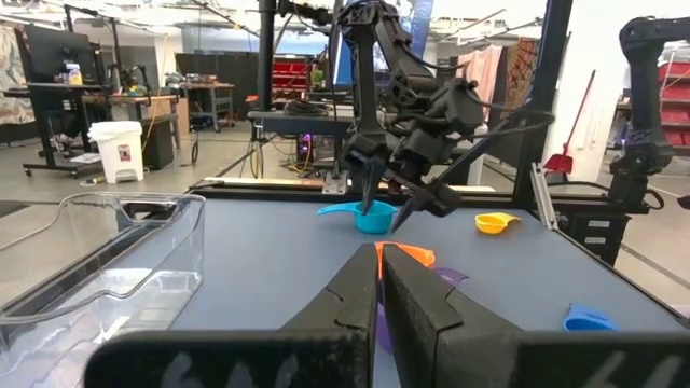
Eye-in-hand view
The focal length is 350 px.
Looking through the camera, pixel (236,124) is about 5.6 meters away.
Measured from the camera, the farther of pixel (197,113) and pixel (597,97) is pixel (197,113).
The camera depth at pixel (173,123) is 4.9 meters.
The distance between the camera and pixel (577,177) comes out to 3.8 meters.
Pixel (100,179) sits 3.8 meters from the camera.
In camera coordinates, pixel (153,148) has a depth of 4.4 meters.
Pixel (197,113) and pixel (597,97) are 5.2 meters apart.
Straight-line distance, pixel (153,148) to pixel (173,123): 0.7 meters.
